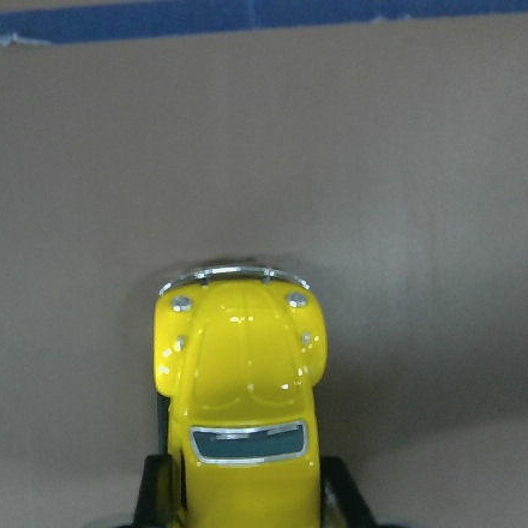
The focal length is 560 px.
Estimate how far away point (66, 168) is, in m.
0.162
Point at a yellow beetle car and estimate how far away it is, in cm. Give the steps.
Position in the image: (240, 339)
Endpoints: (168, 420), (314, 420)
Size in pixels = 314 - 168 = 146 px
Actual size ≈ 3.9 cm
Distance = focal length · actual size / size in pixels = 560 · 3.9 / 146 = 15.0 cm
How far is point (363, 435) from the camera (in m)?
0.180
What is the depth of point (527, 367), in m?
0.179
